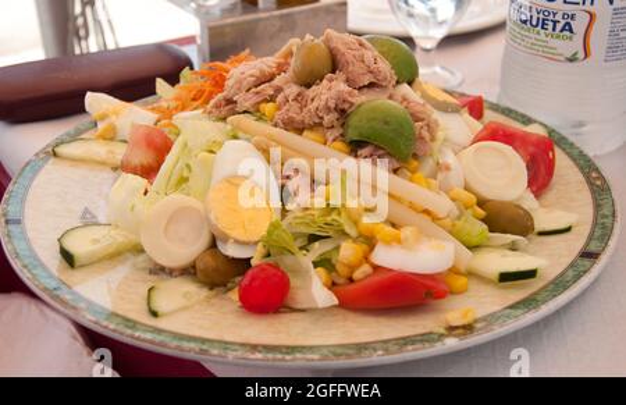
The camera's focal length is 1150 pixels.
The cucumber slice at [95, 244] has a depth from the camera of 22.1 inches.
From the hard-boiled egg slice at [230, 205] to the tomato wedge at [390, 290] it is 3.9 inches.
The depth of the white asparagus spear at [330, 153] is 23.2 inches.
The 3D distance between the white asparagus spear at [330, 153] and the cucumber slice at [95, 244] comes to 5.0 inches.
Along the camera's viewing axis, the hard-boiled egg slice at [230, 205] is 22.4 inches out.
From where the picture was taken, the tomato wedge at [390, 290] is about 20.5 inches away.
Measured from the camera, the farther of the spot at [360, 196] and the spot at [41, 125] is the spot at [41, 125].
